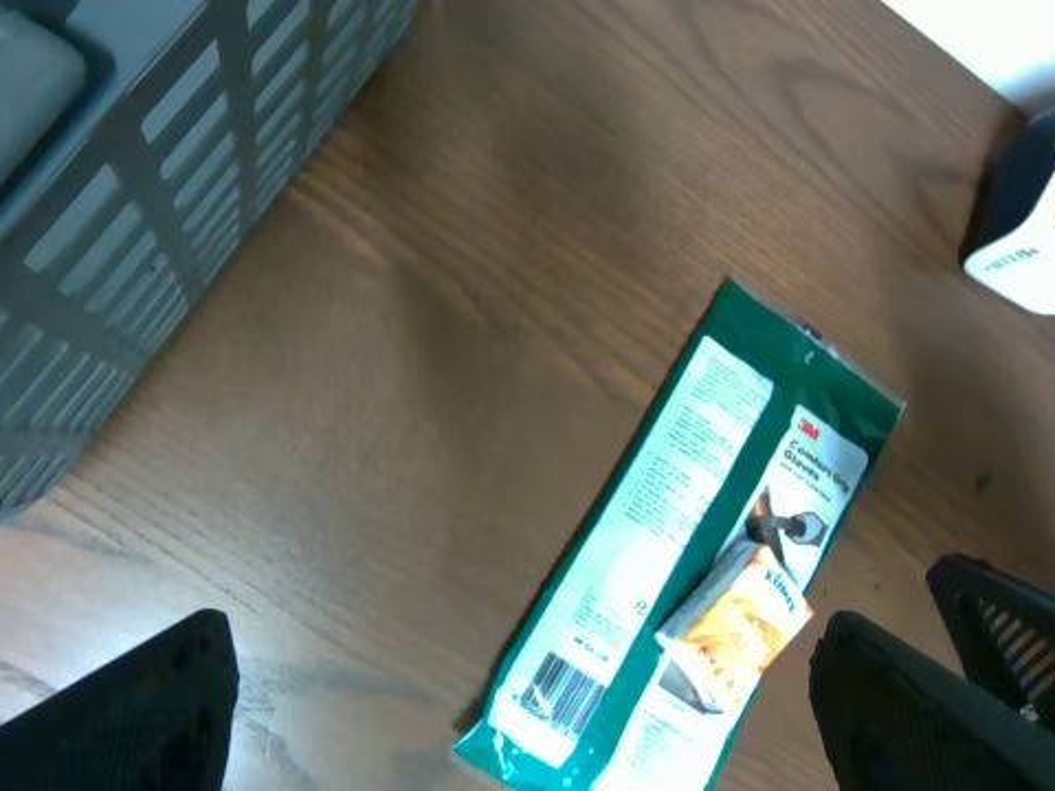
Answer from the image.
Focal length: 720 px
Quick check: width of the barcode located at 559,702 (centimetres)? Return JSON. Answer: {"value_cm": 3.6}
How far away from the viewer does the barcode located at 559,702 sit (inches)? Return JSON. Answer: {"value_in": 14.1}
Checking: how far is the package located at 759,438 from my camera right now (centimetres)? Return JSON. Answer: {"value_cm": 41.0}
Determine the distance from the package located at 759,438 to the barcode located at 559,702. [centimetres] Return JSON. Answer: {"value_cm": 18.2}
